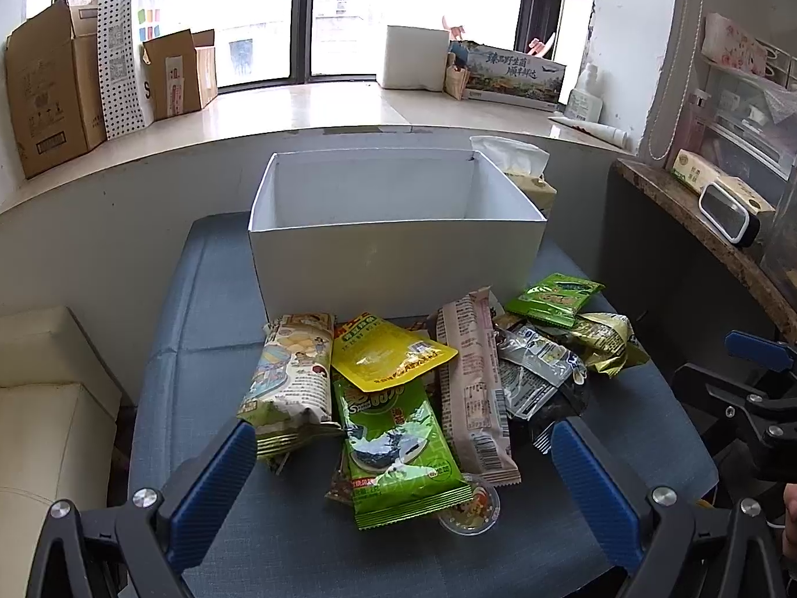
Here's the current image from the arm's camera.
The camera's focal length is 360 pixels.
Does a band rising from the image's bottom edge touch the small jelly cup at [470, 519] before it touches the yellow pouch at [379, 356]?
yes
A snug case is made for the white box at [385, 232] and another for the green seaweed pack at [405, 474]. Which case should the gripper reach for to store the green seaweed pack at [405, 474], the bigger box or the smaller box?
the smaller box
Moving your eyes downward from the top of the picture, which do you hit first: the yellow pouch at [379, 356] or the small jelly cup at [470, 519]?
the yellow pouch
